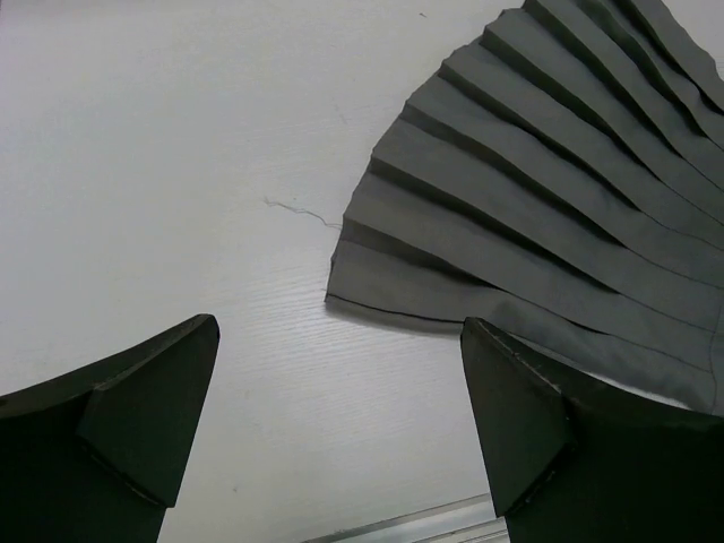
Input: How much distance lies between the clothing at (542, 192) and the surface at (471, 147), point to point, in m? Number only. Don't guess: give None if it isn't shown.
Output: 0.085
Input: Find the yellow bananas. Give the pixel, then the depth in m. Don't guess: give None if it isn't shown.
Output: None
